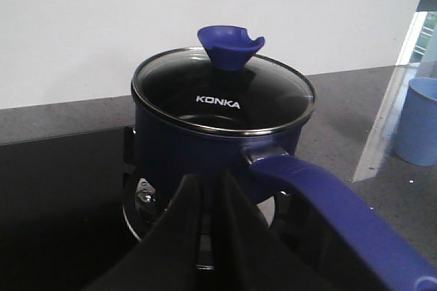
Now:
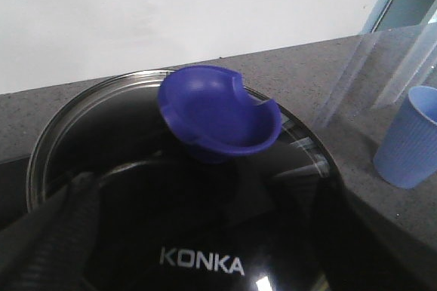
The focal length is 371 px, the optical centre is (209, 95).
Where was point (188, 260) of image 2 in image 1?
[210, 100]
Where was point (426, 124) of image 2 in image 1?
[424, 101]
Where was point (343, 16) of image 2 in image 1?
[375, 48]
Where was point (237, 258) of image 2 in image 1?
[236, 102]
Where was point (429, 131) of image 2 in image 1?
[427, 106]
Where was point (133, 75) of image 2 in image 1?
[188, 49]
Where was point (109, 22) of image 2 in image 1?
[178, 46]
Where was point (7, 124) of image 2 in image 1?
[109, 113]
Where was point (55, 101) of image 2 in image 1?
hidden
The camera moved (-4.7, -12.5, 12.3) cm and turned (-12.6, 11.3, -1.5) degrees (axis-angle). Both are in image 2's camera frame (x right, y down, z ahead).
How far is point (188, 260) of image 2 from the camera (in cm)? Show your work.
Match in image 1: (210, 100)
Lens distortion: small
Without the rotation = (210, 100) rotated by (12.6, -11.3, 1.5) degrees = (136, 15)
Shift in y = 15 - 260 = -245 px
Pixels from centre = 15 - 95 = -80 px
Depth = (focal length * move down - pixels from centre * move ahead) / shift = (371 * (-12.5) - (-80) * 12.3) / (-245) = (-4637.5 - (-984)) / (-245) = -3653.5 / (-245) = 14.9 cm
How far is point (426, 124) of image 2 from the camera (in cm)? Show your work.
Match in image 1: (424, 101)
Lens distortion: small
Without the rotation = (424, 101) rotated by (12.6, -11.3, 1.5) degrees = (339, 26)
Shift in y = 26 - 124 = -98 px
Pixels from centre = 26 - 95 = -69 px
Depth = (focal length * move down - pixels from centre * move ahead) / shift = (371 * (-12.5) - (-69) * 12.3) / (-98) = (-4637.5 - (-848.7)) / (-98) = -3788.8 / (-98) = 38.7 cm
